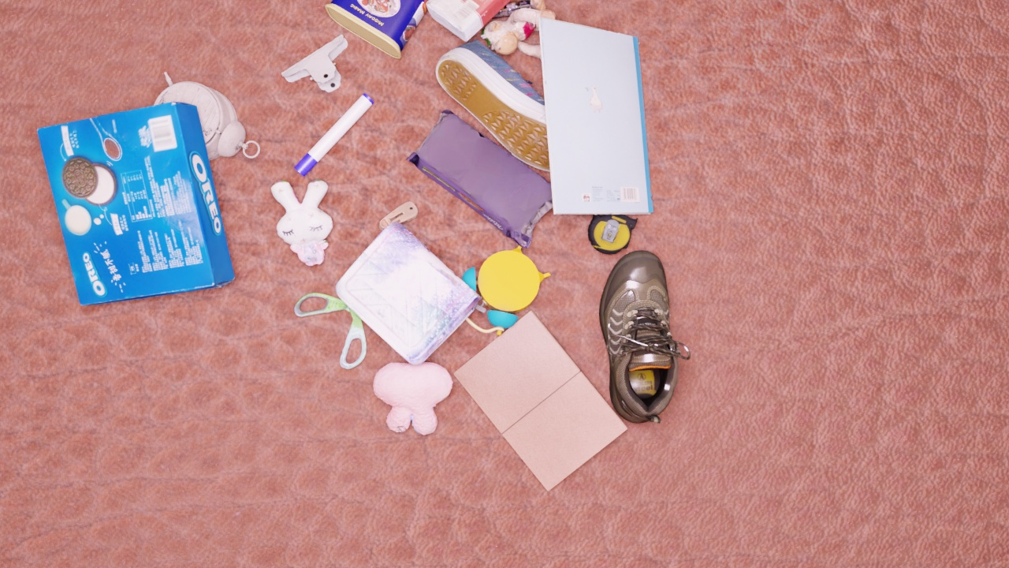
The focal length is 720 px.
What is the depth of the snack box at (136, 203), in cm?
94.3
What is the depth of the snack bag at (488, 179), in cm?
98.7
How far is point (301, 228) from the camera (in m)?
0.97
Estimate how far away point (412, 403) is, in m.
0.96
